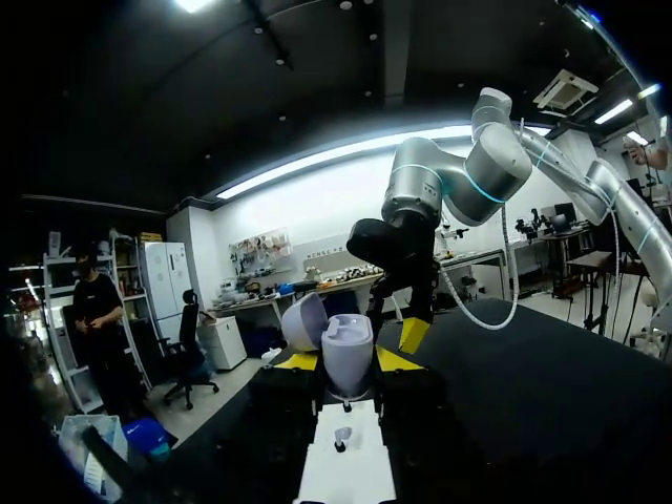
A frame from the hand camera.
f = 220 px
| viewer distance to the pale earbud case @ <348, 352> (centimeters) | 9 |
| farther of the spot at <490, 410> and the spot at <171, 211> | spot at <171, 211> |
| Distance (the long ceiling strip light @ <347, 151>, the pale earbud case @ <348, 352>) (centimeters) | 313 |
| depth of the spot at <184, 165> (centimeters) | 278 |
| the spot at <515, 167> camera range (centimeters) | 24 |
